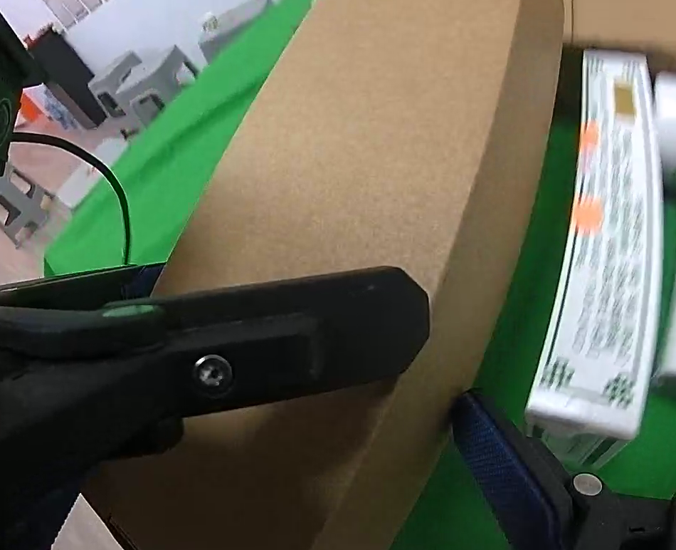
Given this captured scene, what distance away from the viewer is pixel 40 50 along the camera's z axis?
9.783 ft

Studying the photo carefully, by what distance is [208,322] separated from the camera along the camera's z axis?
6.2cm

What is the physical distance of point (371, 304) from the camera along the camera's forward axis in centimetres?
7.4

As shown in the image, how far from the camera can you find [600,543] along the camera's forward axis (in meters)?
0.052

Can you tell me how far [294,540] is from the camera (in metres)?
0.089
